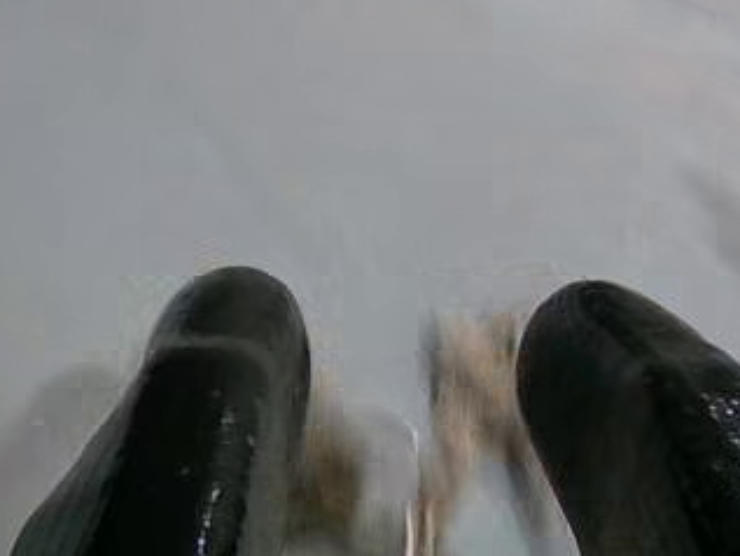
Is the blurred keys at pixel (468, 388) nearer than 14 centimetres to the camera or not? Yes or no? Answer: no
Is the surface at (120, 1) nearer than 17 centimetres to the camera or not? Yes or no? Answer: no
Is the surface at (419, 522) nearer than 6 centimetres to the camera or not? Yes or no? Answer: no
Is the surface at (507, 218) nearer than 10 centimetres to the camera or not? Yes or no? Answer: no
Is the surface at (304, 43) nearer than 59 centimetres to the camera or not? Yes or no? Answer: yes
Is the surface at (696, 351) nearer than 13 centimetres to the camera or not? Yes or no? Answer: yes
